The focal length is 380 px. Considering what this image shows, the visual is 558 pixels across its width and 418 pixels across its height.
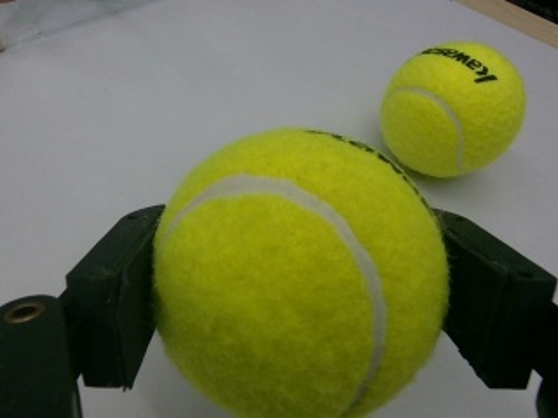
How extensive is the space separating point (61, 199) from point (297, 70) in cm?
16.9

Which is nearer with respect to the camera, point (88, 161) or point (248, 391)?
point (248, 391)

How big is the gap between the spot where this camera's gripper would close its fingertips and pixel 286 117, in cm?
13.3

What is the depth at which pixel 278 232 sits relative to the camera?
0.213 ft

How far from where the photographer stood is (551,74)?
0.288 metres

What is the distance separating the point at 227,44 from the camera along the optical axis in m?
0.268

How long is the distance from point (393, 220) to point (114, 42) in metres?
0.258

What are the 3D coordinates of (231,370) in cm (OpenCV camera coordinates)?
(-0.9, 2.9, 6.8)

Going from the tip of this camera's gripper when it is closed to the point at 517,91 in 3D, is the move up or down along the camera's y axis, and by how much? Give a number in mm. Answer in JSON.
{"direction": "up", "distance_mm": 58}

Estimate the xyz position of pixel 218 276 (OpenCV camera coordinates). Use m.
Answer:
(-0.011, 0.012, 0.067)

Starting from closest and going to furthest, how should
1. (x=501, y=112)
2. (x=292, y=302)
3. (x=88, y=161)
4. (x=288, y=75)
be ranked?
(x=292, y=302) < (x=501, y=112) < (x=88, y=161) < (x=288, y=75)

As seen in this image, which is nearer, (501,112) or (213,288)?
(213,288)

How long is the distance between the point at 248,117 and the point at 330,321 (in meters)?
0.181

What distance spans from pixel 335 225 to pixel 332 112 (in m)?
0.186

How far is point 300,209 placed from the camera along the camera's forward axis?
6.5cm

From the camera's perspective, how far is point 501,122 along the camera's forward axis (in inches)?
6.69

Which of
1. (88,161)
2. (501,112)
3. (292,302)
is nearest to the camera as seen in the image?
(292,302)

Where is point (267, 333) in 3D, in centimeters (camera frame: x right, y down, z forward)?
(-0.2, 2.1, 6.5)

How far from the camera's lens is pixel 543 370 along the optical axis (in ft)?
0.229

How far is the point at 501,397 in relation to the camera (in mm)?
152

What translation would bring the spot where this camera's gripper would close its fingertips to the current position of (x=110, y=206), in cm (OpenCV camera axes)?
(-8.5, -0.8, 6.8)

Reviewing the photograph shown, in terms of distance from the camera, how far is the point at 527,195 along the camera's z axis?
0.217m

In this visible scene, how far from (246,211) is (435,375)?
5.11 inches

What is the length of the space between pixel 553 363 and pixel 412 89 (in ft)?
0.459

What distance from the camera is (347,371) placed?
66mm

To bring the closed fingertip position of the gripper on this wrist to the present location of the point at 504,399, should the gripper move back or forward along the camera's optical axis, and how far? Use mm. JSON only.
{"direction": "forward", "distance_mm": 40}
